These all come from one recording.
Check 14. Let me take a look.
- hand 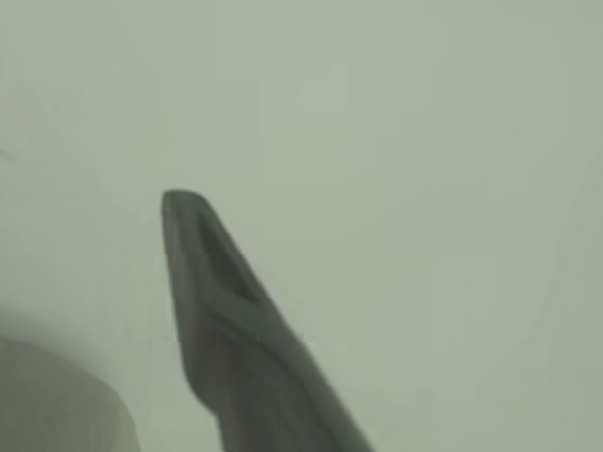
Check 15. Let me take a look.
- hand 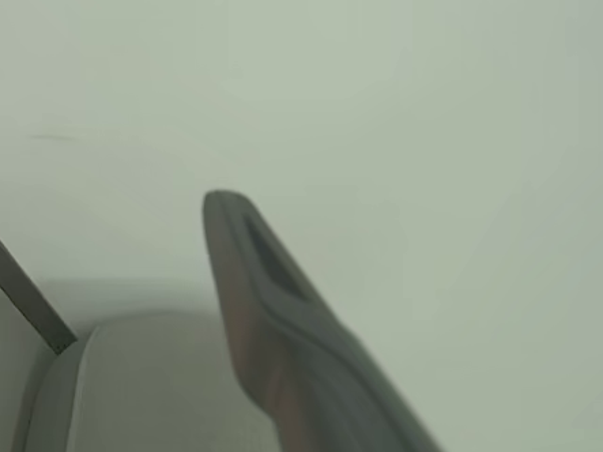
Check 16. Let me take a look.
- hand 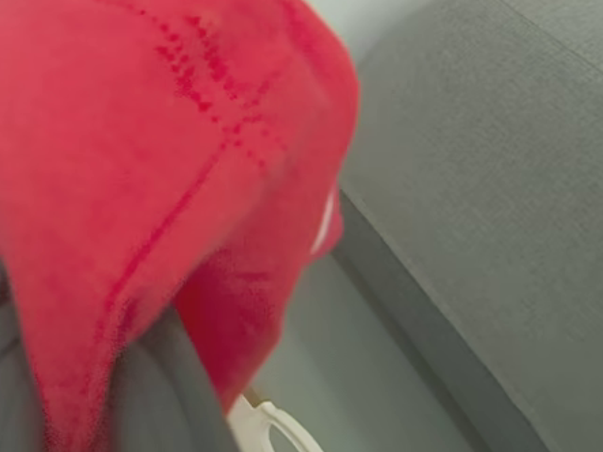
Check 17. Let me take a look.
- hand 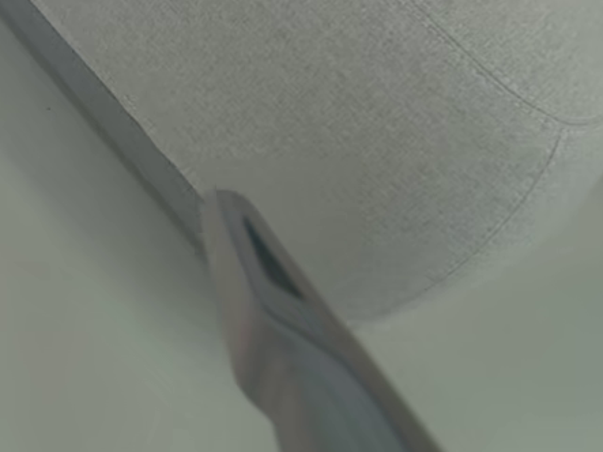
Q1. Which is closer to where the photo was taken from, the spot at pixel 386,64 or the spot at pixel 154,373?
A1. the spot at pixel 386,64

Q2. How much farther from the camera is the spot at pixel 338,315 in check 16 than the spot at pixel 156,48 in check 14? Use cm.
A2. 17.3 cm

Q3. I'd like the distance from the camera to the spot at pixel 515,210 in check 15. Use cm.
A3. 76.8 cm

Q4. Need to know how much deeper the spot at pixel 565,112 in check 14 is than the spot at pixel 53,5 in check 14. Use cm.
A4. 8.3 cm

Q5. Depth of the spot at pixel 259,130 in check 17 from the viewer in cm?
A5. 48.5 cm

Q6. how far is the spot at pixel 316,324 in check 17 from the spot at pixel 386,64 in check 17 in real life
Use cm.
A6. 37.0 cm

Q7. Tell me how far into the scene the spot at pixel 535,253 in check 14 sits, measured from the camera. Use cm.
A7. 72.2 cm

